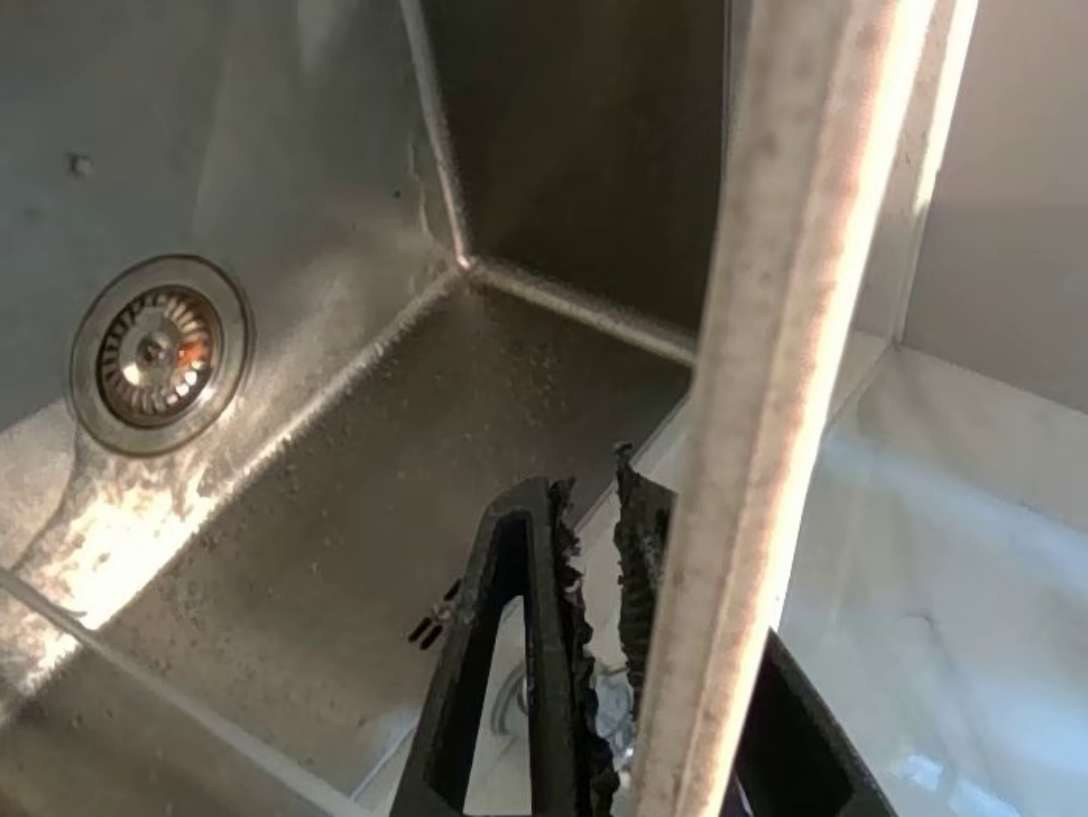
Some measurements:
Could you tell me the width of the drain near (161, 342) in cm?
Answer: roughly 11.3cm
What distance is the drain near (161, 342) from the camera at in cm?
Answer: roughly 55.0cm
